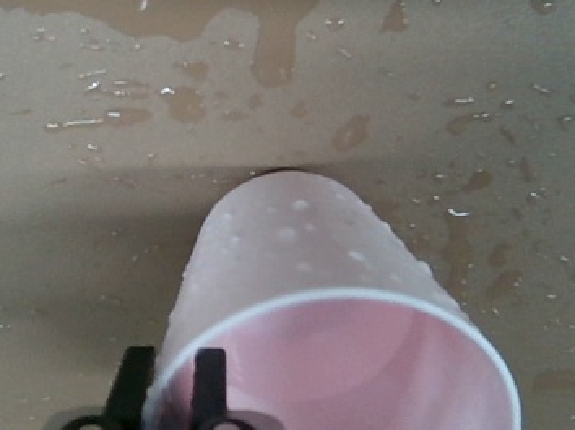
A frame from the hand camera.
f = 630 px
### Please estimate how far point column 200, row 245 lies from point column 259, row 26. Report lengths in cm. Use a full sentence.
The real-world distance between point column 200, row 245 and point column 259, row 26 is approximately 6.3 cm.

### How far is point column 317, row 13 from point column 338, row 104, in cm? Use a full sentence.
Between point column 317, row 13 and point column 338, row 104, the distance is 2.7 cm.

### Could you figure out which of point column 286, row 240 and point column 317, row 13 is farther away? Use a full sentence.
Seen from the camera, of point column 286, row 240 and point column 317, row 13 the further one is point column 317, row 13.

